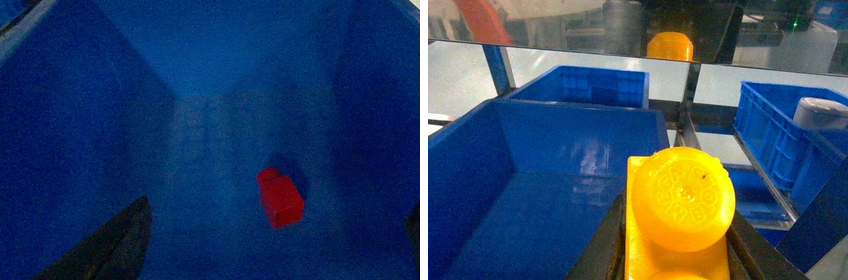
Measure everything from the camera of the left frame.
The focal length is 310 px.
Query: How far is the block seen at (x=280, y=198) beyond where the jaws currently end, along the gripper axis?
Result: Roughly 155mm
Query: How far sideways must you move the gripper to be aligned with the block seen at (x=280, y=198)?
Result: Right 16mm
